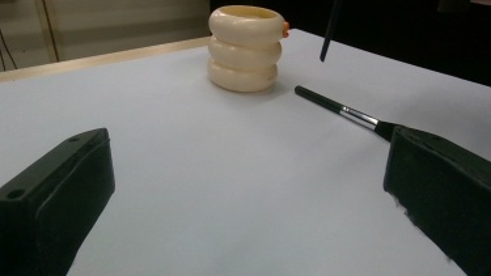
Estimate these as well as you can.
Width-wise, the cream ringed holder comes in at 9.5 cm.
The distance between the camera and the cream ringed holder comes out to 35.7 cm.
